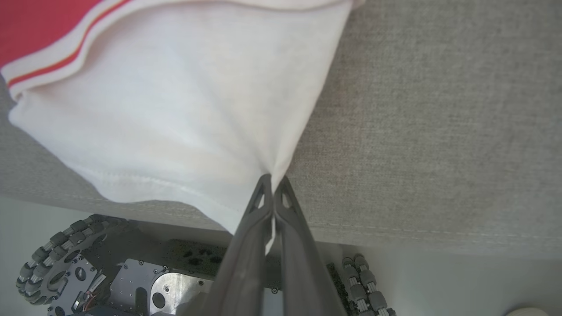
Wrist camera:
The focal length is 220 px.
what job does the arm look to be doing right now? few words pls Gripping and moving or folding a cloth
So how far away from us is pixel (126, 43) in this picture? 0.086 m
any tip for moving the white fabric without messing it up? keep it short Keep a firm pinch and move slowly
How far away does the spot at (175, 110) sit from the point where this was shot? 0.095 m
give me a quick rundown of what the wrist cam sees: The gripper's jaws are pinching the edge of a white cloth item with a red section and a red stripe, which lies on a grey fabric surface. Below the edge of that surface there's a pale floor and part of a wheeled robot base with metal plates and roller-studded wheels.
